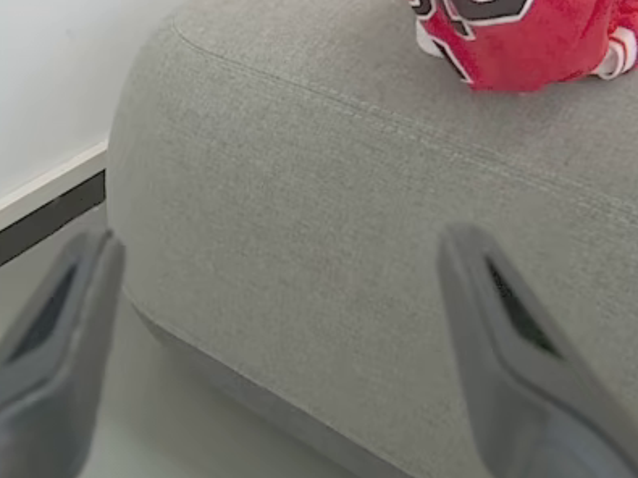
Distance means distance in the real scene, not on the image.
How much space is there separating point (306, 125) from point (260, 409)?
242mm

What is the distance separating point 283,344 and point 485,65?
0.228 meters

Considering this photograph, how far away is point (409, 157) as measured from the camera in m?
0.432

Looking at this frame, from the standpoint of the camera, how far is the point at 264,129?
1.521 feet

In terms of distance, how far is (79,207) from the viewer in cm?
82.4

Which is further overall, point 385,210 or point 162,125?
point 162,125

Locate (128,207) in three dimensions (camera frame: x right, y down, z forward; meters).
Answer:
(-0.134, -0.022, 0.547)

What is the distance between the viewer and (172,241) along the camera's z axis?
532 millimetres

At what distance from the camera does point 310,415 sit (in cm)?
55.0

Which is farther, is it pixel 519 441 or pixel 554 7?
pixel 554 7

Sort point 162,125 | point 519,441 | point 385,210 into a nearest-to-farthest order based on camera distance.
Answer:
point 519,441 → point 385,210 → point 162,125

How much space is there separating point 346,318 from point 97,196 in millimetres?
454

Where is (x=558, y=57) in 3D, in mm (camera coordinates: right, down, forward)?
(116, -88, 384)

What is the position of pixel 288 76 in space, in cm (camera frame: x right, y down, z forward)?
(-1.8, -9.6, 46.4)

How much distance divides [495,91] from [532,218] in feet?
0.252

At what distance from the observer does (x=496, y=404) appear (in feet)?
0.286

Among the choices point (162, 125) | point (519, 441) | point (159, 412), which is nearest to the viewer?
point (519, 441)

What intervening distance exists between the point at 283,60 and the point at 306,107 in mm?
36

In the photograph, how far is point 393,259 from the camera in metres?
0.442

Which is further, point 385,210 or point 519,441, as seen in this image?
point 385,210

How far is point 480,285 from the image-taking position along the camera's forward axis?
98 mm

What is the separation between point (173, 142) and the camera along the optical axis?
0.498 meters

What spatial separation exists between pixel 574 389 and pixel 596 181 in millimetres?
342
